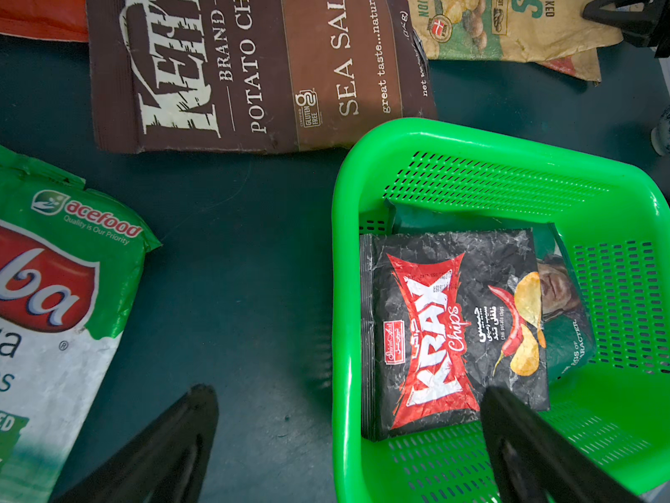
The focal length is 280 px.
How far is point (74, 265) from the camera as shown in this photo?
0.186 meters

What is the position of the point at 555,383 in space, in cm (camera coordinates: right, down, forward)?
(25.5, 14.3, 31.5)

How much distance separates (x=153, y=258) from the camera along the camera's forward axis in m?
0.222

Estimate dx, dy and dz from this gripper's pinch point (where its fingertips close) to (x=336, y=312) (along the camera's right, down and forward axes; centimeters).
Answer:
(-0.4, -1.6, 6.7)

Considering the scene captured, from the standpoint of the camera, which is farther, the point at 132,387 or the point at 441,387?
the point at 441,387

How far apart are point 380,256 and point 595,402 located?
0.292m

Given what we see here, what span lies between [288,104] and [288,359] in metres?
0.208

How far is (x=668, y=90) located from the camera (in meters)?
0.482

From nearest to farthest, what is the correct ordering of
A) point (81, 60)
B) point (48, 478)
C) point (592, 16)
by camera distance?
1. point (48, 478)
2. point (81, 60)
3. point (592, 16)

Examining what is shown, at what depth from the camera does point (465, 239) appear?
25.1 cm

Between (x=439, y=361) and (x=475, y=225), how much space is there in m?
0.142

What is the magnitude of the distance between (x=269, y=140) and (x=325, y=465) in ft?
0.873

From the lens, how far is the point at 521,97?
357mm

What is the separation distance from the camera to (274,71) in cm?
24.5

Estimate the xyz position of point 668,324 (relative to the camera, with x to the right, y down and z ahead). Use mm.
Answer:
(337, 69, 266)

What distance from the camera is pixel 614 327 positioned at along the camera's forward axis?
0.304 meters

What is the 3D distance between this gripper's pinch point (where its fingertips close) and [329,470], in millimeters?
195

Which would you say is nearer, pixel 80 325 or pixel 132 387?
pixel 80 325

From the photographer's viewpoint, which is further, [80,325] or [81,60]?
[81,60]

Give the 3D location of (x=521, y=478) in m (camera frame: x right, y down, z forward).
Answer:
(0.053, 0.060, 0.078)

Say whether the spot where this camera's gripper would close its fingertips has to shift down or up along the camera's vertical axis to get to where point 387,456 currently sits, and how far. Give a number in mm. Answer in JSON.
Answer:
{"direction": "down", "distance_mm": 101}

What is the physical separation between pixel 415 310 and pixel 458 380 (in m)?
0.069

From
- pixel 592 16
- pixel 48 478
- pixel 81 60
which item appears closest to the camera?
pixel 48 478

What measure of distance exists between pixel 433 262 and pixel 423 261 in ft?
0.033

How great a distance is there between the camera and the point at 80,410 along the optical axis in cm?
18.5

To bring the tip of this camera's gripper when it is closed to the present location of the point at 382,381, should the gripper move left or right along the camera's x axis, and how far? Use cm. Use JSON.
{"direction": "right", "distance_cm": 3.4}

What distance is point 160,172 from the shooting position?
22.8cm
